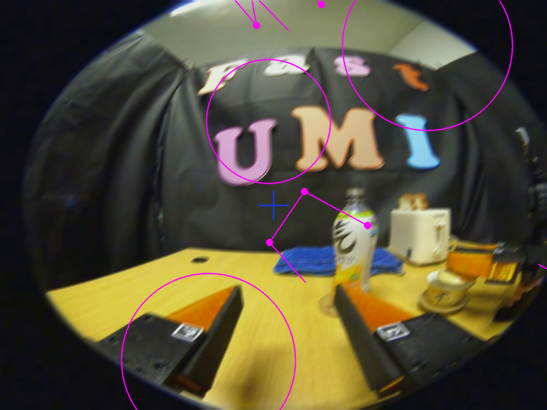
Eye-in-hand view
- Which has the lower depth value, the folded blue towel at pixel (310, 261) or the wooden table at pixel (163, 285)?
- the wooden table
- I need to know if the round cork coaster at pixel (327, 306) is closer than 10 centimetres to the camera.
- no
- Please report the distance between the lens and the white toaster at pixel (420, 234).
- 35.9 centimetres
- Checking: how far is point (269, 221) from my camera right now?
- 74.8 centimetres
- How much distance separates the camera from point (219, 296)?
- 11.9 centimetres
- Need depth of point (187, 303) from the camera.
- 26.2 centimetres
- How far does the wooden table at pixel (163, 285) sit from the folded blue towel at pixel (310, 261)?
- 37.4 centimetres
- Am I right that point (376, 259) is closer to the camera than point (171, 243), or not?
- yes
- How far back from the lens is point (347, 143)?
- 66.2 centimetres
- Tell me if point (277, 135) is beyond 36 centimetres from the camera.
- yes
